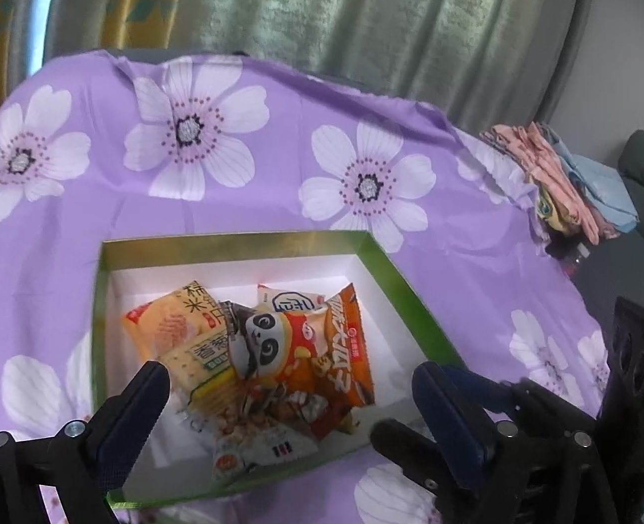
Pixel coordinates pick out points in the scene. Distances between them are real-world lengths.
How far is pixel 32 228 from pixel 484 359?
58.6 cm

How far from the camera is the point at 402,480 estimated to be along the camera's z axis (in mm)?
207

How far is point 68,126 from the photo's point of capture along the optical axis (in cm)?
31.7

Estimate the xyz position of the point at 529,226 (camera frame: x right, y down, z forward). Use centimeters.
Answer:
(49.8, -8.8, 61.2)

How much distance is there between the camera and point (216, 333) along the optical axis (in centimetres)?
21.9

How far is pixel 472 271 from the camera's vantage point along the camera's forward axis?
490 millimetres

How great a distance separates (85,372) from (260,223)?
298 millimetres

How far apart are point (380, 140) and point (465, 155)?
0.581 feet

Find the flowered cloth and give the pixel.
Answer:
(244, 183)

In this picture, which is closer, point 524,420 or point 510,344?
point 524,420

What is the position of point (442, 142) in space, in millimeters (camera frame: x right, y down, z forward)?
(224, -219, 507)

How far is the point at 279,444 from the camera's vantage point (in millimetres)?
165

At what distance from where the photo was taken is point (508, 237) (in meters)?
0.554

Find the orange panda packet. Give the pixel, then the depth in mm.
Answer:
(289,349), 161 mm

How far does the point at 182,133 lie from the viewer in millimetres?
390

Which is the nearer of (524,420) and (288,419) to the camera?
(524,420)

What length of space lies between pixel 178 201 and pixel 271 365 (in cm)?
33.2

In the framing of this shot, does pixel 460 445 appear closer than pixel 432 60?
Yes

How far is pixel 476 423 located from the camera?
0.232ft

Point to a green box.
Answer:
(400, 284)
